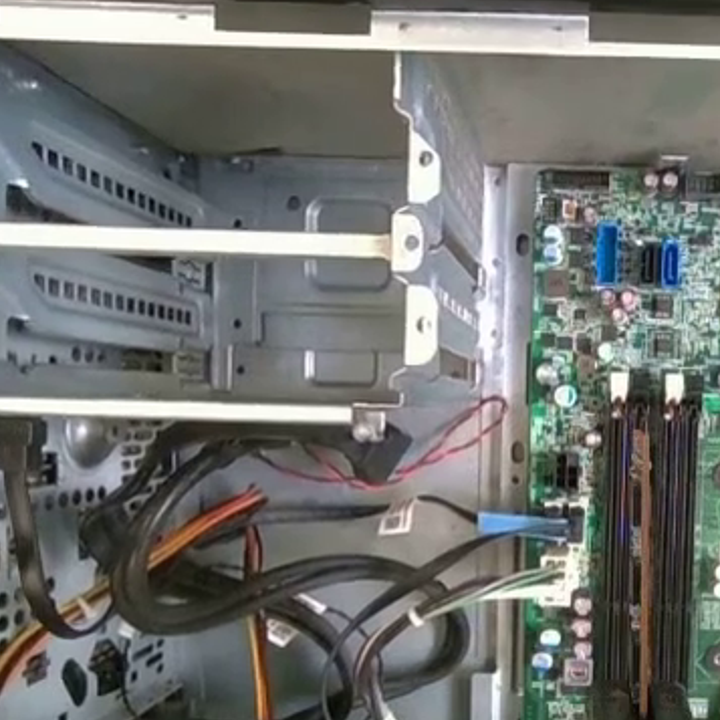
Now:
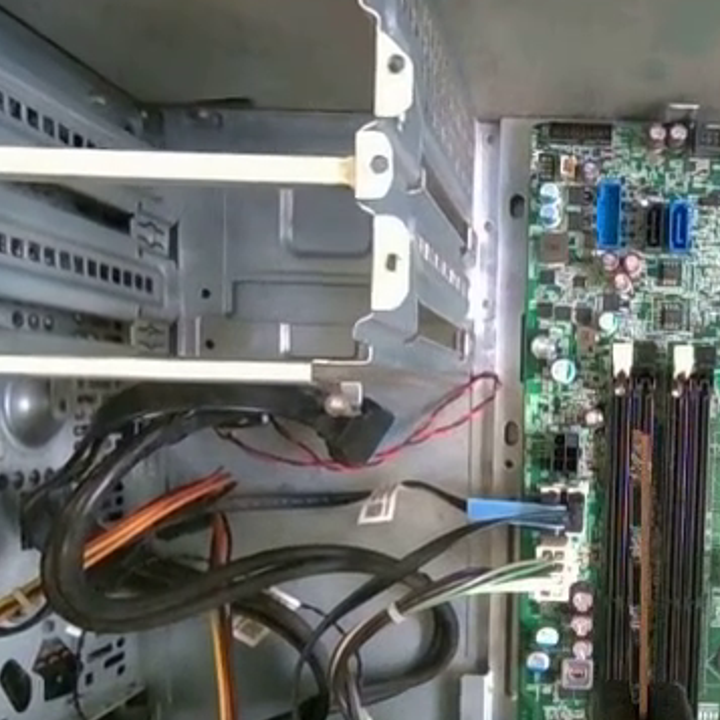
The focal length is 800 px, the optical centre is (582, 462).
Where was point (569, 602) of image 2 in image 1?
[571, 606]
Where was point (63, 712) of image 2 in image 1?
[113, 706]
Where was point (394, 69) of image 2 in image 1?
[424, 163]
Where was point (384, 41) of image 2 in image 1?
[415, 139]
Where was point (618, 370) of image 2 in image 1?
[615, 395]
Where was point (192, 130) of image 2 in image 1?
[225, 173]
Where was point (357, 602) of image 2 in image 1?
[379, 607]
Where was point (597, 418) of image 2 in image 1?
[596, 439]
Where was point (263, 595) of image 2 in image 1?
[293, 601]
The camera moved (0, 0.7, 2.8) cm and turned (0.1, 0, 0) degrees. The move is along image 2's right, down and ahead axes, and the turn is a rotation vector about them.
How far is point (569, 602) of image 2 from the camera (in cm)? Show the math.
Match in image 1: (571, 606)
Lens distortion: small
Corrected for the turn = (571, 606) rotated by (-0.1, 0, 0) degrees = (571, 607)
Shift in y = 607 - 602 = 5 px, too small to triangulate
Depth ≈ 28.7 cm
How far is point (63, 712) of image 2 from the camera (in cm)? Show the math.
Match in image 1: (113, 706)
Lens distortion: too large to triangulate
Depth ≈ 26.5 cm
